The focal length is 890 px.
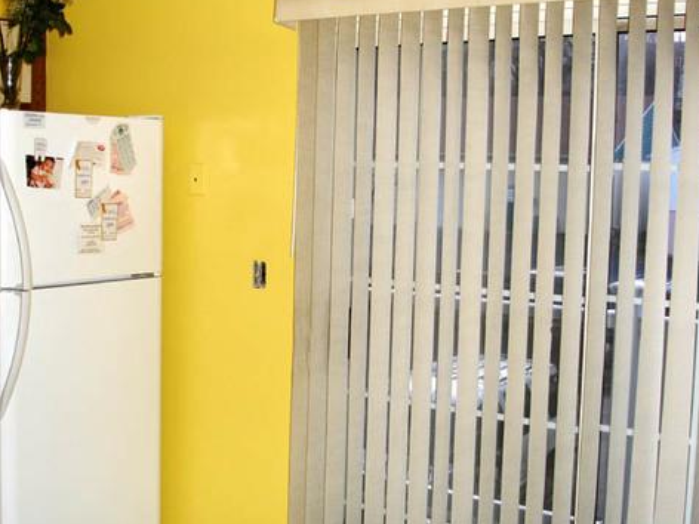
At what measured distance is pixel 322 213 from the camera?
120 inches

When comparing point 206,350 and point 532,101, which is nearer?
point 532,101

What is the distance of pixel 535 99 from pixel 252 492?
71.9 inches

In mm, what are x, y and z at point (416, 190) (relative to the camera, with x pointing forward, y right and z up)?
(2911, 219, 235)

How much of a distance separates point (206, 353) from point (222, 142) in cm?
83

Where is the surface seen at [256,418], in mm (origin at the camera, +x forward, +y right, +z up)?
(3407, -355, -599)

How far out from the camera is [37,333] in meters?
2.99

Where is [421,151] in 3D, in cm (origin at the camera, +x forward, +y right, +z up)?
(287, 23, 36)

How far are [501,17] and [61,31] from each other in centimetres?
169

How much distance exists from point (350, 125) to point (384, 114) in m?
0.14

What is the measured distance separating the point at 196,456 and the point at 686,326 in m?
1.97

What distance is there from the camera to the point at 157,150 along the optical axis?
3.35 meters

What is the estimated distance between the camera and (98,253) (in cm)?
317

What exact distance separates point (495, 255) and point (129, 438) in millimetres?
1570

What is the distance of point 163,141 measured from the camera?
3.55 metres

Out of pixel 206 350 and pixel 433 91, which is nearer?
pixel 433 91

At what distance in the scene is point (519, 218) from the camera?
273cm

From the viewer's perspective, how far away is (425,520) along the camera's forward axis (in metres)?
2.97

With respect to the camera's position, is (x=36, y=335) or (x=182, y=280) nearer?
(x=36, y=335)

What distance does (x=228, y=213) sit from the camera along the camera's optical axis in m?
3.42

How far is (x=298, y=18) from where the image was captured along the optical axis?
302 cm
